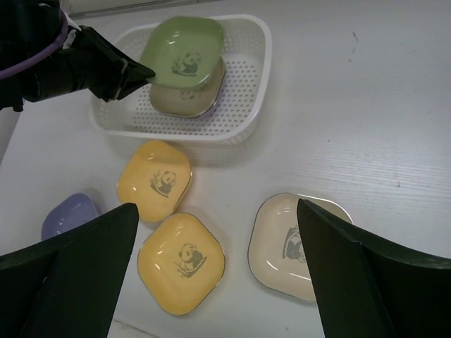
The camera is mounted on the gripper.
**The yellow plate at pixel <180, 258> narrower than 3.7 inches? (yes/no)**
no

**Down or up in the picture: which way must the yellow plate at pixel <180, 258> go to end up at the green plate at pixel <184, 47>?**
up

